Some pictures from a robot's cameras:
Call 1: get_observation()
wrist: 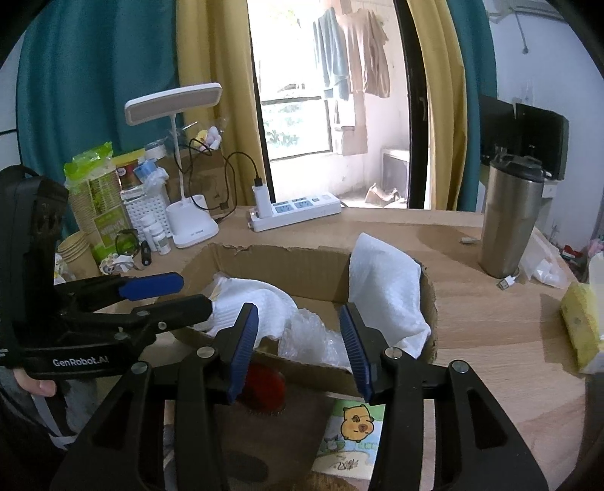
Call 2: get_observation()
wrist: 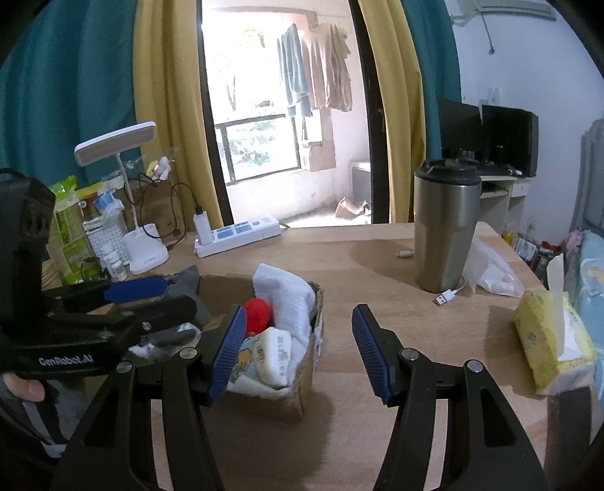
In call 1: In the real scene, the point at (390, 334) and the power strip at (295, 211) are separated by 14 in, point to point.
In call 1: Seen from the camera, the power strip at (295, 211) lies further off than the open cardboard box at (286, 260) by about 8 in.
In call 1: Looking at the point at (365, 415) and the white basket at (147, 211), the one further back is the white basket at (147, 211).
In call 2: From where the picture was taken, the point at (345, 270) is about 14 in away.
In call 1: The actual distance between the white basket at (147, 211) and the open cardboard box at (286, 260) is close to 15 in.
